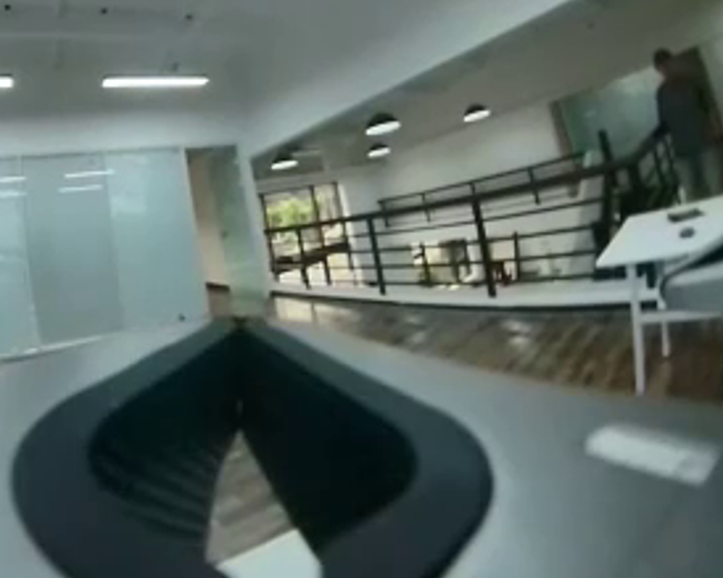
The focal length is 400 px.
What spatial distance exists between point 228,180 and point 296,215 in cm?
107.9

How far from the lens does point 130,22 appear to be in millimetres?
2901

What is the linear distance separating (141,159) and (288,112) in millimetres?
1872

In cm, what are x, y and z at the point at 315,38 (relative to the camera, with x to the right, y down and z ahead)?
(-36.8, -262.3, 371.9)

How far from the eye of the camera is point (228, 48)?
13.232 ft

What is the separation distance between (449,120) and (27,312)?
561.4cm

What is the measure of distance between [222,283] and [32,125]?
341.7 centimetres

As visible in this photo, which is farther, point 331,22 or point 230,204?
point 230,204

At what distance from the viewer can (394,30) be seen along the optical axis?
10.261ft

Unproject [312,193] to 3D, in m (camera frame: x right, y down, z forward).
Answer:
(-0.589, -1.182, 5.056)

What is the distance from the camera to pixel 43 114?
3.109 meters

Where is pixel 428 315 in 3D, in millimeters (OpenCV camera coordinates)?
(563, 227, 3645)

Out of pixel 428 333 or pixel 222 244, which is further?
pixel 222 244

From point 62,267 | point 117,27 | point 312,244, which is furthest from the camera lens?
point 312,244

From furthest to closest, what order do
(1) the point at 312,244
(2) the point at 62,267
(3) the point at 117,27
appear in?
(1) the point at 312,244, (2) the point at 62,267, (3) the point at 117,27

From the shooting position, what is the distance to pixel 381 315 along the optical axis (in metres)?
3.876

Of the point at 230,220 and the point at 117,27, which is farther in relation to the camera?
the point at 230,220

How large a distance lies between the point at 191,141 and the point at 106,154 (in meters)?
1.103

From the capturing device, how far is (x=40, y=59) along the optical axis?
9.234 ft

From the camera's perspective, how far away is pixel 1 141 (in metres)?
2.846

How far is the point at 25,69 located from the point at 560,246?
570.0cm

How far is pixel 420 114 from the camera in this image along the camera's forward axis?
5.298 m

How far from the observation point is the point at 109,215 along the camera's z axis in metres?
3.777
